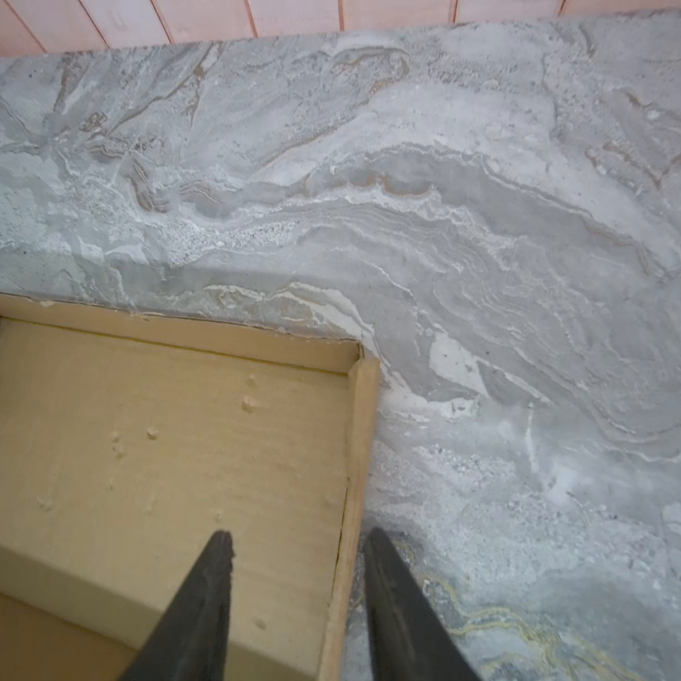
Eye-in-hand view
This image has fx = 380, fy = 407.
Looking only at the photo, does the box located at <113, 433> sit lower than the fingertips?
no

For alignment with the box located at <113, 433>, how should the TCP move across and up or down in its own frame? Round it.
11 cm to the left, then 7 cm down

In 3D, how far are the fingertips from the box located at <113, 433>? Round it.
18 cm

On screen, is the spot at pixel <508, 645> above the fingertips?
no

